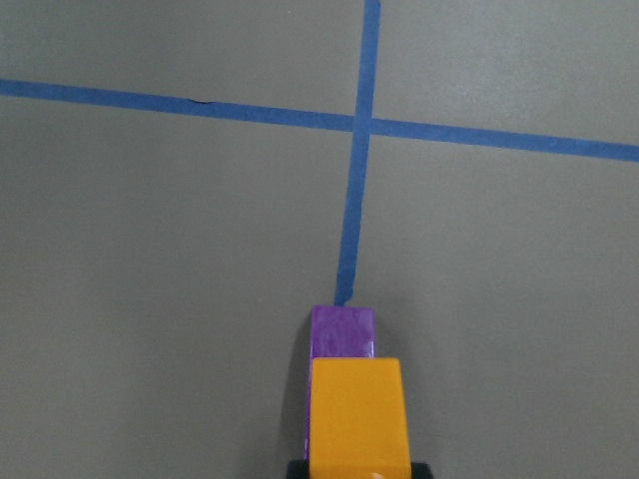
Estimate the camera's range to pixel [407, 310]. Tell me briefly. The distance from the camera to pixel [407, 310] is 24.9 cm.
Pick the farther one: the orange block at [357, 410] or pixel [163, 365]. Use a full sentence. Seen from the camera, of the orange block at [357, 410] and pixel [163, 365] the further one is pixel [163, 365].
How far off is pixel [308, 365] from whoever took this picture? Tell me briefly. The range from the camera to pixel [308, 365] is 24.5 cm.
Estimate the distance between the camera and pixel [231, 438]. Tell me briefly. The distance between the lens and pixel [231, 438] is 23.8 cm.
Estimate the distance that separates pixel [166, 310] and the orange block at [357, 410]. Tell me briefly. Straight-line distance, pixel [166, 310] to the orange block at [357, 410]: 13.3 cm.
